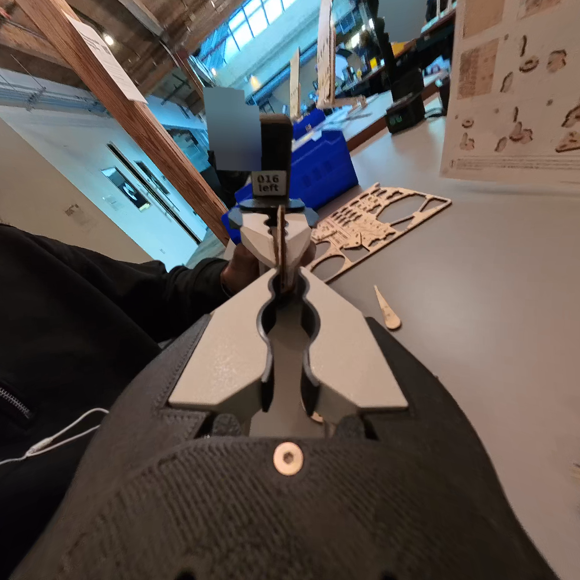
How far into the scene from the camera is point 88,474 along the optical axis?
0.05 m

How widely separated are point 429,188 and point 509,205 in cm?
11.5

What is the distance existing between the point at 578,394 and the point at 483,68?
27.4cm

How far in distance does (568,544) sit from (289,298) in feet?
0.89

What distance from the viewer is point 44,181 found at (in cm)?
318.1

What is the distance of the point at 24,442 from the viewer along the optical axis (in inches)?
7.89

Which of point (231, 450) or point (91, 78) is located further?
point (91, 78)

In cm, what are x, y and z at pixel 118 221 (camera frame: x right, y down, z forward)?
(-259.3, -103.4, 369.3)

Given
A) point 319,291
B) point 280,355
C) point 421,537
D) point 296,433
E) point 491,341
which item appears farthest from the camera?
point 280,355

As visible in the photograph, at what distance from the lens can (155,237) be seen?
4.24m

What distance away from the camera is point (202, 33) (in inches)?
182.13

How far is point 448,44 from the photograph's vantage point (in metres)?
2.24

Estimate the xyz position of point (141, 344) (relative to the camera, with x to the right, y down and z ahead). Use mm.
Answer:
(-211, 77, 345)

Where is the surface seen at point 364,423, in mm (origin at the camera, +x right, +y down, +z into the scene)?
(19, 34, 61)

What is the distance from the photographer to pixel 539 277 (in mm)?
164

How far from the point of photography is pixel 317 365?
75 millimetres

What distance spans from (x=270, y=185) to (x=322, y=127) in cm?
145.1

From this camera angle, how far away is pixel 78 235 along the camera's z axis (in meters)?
3.47

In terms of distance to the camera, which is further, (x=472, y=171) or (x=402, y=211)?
(x=402, y=211)

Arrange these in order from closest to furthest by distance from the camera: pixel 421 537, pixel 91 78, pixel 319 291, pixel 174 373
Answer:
pixel 421 537, pixel 174 373, pixel 319 291, pixel 91 78

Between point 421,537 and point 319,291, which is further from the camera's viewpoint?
point 319,291

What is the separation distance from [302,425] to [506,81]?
33.3 centimetres
